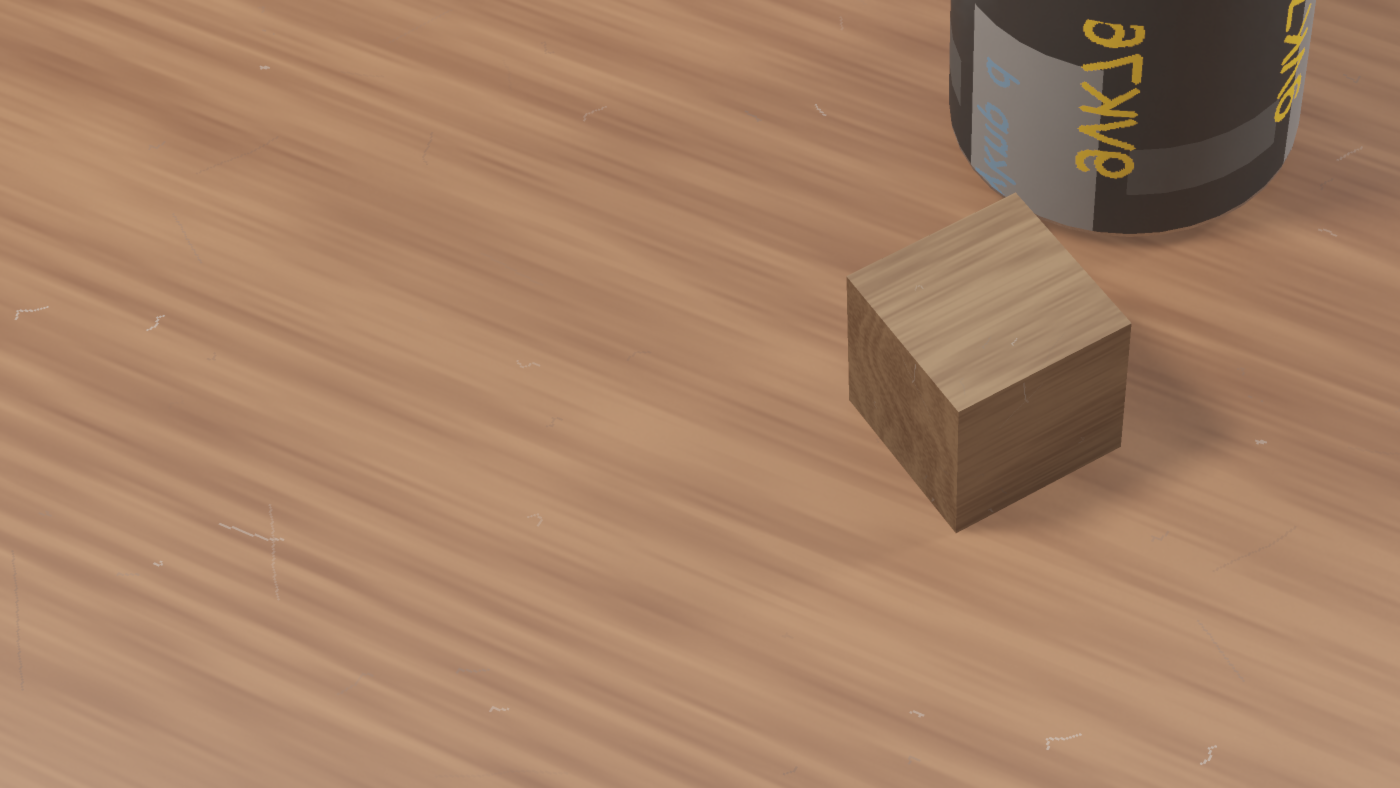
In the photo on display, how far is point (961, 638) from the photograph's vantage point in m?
0.633

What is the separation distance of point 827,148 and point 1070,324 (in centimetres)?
10.1

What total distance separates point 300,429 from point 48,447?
0.167 feet

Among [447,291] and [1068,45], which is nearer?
[1068,45]

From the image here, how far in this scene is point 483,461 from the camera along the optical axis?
0.664m

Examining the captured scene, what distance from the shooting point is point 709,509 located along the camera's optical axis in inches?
25.75

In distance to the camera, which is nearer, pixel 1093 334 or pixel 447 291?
pixel 1093 334

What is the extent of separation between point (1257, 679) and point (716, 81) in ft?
0.614

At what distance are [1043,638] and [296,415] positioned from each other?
0.158m

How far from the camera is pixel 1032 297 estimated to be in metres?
0.633

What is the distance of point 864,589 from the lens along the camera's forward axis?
0.641 m

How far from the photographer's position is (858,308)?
0.640 m

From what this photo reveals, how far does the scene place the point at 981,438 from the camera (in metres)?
0.628

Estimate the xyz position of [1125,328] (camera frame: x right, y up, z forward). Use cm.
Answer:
(8.0, 1.2, 62.8)

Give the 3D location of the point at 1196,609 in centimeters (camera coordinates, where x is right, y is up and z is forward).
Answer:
(9.5, -4.1, 63.4)

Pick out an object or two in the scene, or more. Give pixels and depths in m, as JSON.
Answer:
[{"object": "block", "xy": [987, 361], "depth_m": 0.624}]

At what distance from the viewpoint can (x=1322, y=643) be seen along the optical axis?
24.73 inches
